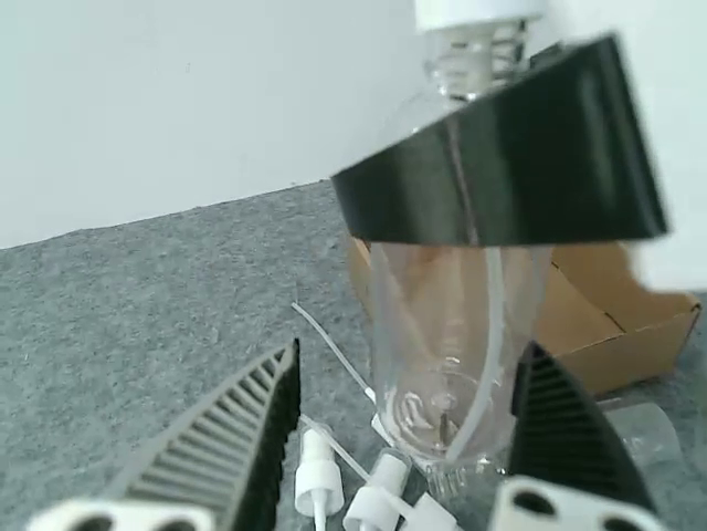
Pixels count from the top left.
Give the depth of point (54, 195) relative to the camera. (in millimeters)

Depth: 443 millimeters.

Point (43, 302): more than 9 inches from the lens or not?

Yes.

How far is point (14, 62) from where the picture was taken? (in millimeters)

Looks like 383 millimeters.

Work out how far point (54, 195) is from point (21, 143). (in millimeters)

It's about 49 millimeters.

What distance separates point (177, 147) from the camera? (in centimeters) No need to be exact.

Maybe 45 centimeters.

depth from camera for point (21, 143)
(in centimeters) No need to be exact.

Around 42 centimeters.

